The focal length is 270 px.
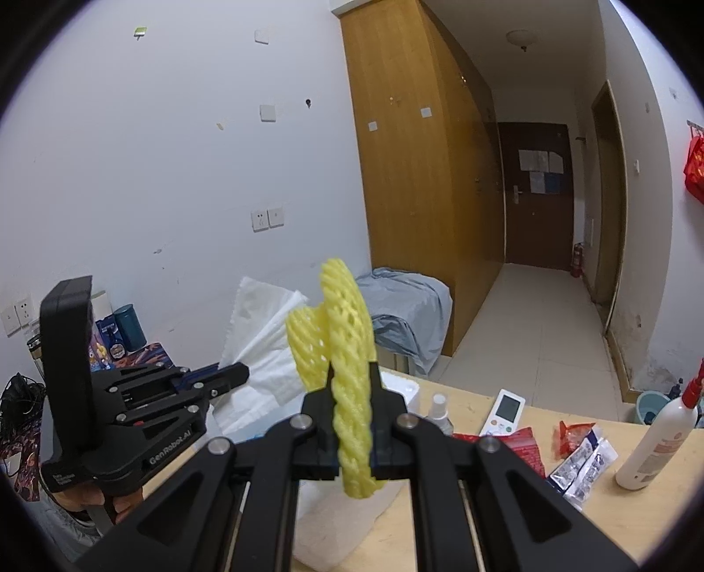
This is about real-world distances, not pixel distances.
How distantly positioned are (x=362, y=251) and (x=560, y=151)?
10.450ft

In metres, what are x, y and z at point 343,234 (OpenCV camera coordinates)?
(-0.055, -0.387, 1.571)

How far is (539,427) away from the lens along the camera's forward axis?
0.988ft

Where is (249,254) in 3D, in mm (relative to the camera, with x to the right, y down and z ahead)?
(-452, -195, 1110)

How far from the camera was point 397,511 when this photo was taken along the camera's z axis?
24.0 centimetres

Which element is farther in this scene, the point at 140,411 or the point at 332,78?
the point at 332,78

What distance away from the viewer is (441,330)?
1488 mm

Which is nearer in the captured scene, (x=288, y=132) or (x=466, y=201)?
(x=288, y=132)

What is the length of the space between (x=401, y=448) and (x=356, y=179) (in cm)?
171.7

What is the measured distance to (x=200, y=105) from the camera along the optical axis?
2.470 feet

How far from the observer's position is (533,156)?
2631 mm

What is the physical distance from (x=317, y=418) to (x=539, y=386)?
1.71 metres

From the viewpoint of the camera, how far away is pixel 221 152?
2.942ft

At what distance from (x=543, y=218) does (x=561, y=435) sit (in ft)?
12.22

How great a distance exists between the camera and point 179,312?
88.6 centimetres

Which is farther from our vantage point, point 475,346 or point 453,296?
point 475,346

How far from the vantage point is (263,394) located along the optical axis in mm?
203
